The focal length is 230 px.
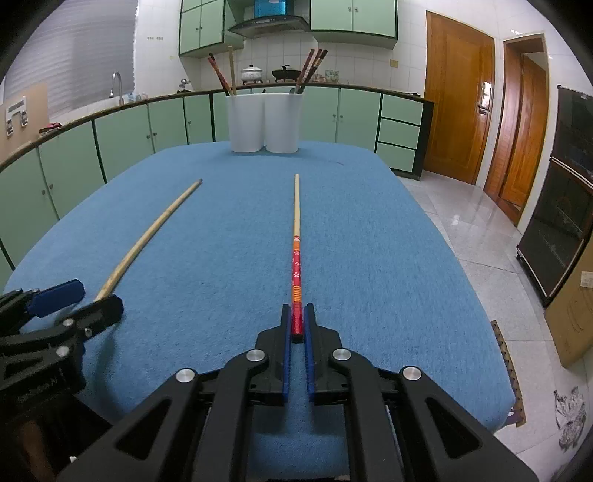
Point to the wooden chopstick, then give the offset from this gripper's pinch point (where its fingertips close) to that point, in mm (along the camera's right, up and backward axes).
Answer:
(148, 237), offset (-143, 51, -56)

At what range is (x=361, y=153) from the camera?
45.2cm

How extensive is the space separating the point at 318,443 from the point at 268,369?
0.048 meters

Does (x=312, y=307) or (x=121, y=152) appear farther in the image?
(x=121, y=152)

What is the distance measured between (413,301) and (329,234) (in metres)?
0.092

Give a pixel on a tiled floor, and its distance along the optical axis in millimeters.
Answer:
(482,237), 1157 millimeters

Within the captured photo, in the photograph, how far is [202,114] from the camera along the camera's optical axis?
1.840 meters

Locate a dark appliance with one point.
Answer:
(567, 193)

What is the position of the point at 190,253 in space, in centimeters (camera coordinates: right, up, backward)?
(-8.6, -0.1, -17.1)

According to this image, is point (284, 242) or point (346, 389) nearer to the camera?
point (346, 389)

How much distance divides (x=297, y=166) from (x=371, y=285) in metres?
0.258

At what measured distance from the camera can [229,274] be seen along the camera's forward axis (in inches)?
6.09

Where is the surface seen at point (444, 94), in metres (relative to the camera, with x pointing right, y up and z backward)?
(1.596, 1.711, -1.614)

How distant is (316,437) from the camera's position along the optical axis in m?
0.076

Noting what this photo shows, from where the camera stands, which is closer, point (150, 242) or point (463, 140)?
point (150, 242)

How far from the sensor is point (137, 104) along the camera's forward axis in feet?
3.516

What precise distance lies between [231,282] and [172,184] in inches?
9.42

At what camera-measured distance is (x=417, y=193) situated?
1612 mm

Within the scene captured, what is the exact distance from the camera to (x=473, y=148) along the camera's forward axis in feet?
6.076

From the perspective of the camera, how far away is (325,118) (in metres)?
1.769
